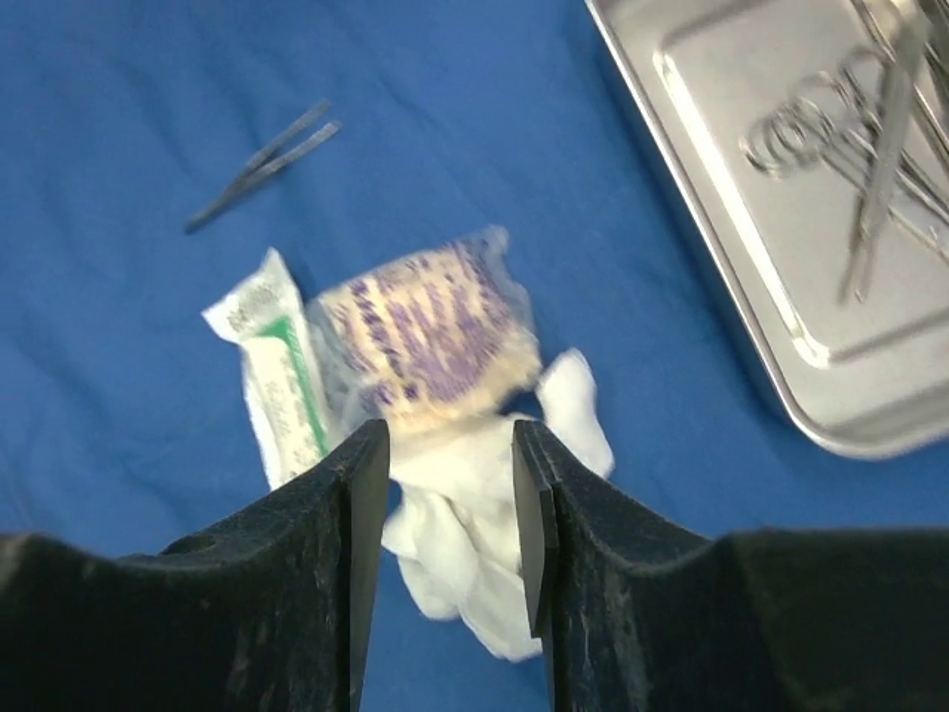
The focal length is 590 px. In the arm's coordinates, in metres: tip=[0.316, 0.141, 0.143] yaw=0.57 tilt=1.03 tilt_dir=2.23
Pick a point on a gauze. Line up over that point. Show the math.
Gauze: pixel (460, 519)
Spot straight below the gripper: (489, 434)
Error right in the image ≈ -0.011 m
Error up in the image ≈ -0.033 m
Image right, in the arm's axes = (cos(yaw), sin(yaw)) = (cos(0.57), sin(0.57)) = (0.842, 0.540)
Image up, in the arm's axes = (-sin(yaw), cos(yaw)) = (-0.540, 0.842)
Move = error right × image right + error up × image up = -0.011 × (0.842, 0.540) + (-0.033) × (-0.540, 0.842) = (0.009, -0.034) m
Goal = tip + move = (0.316, 0.141) + (0.009, -0.034) = (0.325, 0.107) m
Distance to move = √(0.009² + (-0.034)²) = 0.035 m
Lined up to begin with (within 0.02 m)? 0.035 ≥ 0.02, so no
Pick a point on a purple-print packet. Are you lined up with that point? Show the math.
Purple-print packet: pixel (421, 334)
Spot straight below the gripper: (489, 434)
Error right in the image ≈ -0.027 m
Error up in the image ≈ 0.041 m
Image right, in the arm's axes = (cos(yaw), sin(yaw)) = (cos(0.57), sin(0.57)) = (0.842, 0.540)
Image up, in the arm's axes = (-sin(yaw), cos(yaw)) = (-0.540, 0.842)
Move = error right × image right + error up × image up = -0.027 × (0.842, 0.540) + 0.041 × (-0.540, 0.842) = (-0.045, 0.020) m
Goal = tip + move = (0.316, 0.141) + (-0.045, 0.020) = (0.271, 0.161) m
Distance to move = √((-0.045)² + 0.020²) = 0.049 m
Lined up (within 0.02 m)? 0.049 ≥ 0.02, so no
